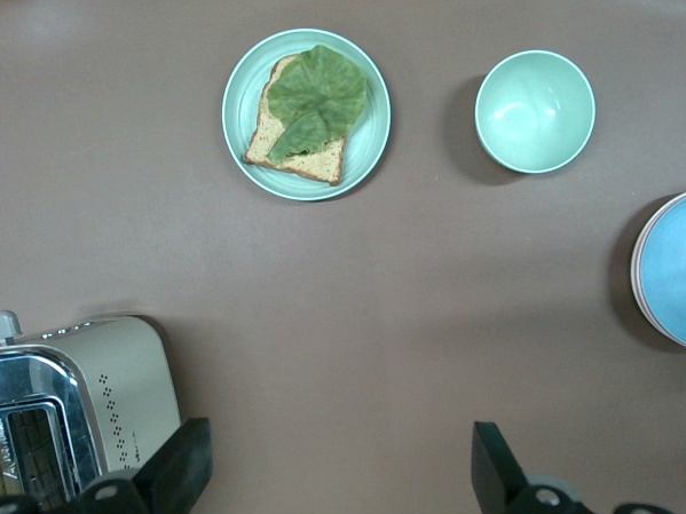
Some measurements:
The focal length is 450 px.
[request] i need the depth for the toaster
I need it in centimeters. Leave out the unit.
[reply] 39.7
[request] How far must you still advance to be level with the blue plate at column 370, row 133, in centimeters? Leave out the unit.
[reply] 39.1
[request] Alignment to the blue plate at column 370, row 133, two components please: lateral and vertical. I need it in centimeters. Leave out the unit. Use signs: + is right and up.
[reply] 1.0, 20.4
[request] Before grasping the toaster, should you move the gripper right? (yes/no)
[reply] No.
